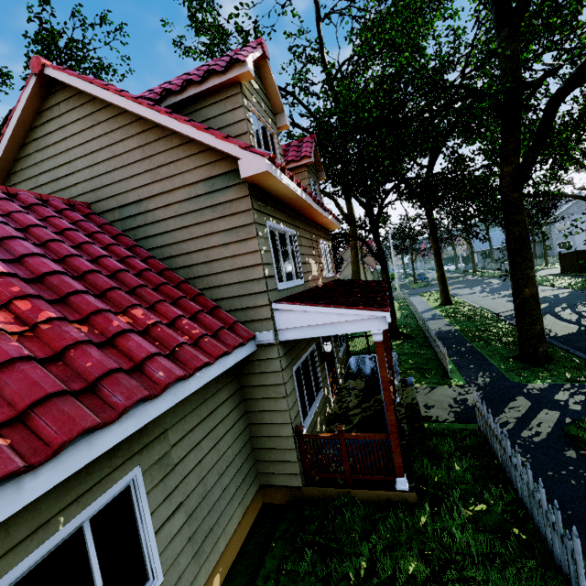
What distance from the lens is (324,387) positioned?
317 inches

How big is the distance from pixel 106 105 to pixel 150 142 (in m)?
1.34

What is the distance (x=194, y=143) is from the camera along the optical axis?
5.47 metres

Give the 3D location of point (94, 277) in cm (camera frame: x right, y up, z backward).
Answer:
(-280, 21, -414)

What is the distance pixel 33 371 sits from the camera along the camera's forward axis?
97.6 inches

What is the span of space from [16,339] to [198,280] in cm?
317

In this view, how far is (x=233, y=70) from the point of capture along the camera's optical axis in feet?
17.8

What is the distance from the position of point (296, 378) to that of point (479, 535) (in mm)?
3690

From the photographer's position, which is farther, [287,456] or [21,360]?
[287,456]

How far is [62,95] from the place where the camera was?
247 inches

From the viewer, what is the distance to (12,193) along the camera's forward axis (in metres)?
5.02

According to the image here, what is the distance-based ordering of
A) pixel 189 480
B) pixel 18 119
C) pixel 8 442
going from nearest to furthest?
pixel 8 442 < pixel 189 480 < pixel 18 119

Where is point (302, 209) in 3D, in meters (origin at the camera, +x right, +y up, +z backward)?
(0.26, 2.30, -8.05)

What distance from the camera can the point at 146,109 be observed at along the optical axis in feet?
17.7

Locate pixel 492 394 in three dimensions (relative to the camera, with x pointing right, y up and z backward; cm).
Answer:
(586, -298, -862)

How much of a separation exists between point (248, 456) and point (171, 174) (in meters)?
5.61

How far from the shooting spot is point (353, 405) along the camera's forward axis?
841cm

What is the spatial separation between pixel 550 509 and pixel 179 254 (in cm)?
691

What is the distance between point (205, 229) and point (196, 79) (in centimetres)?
291

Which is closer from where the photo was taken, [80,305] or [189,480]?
[80,305]

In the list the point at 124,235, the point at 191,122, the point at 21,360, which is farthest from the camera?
the point at 124,235

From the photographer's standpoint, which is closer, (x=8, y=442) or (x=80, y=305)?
(x=8, y=442)

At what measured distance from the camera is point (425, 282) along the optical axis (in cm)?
4931
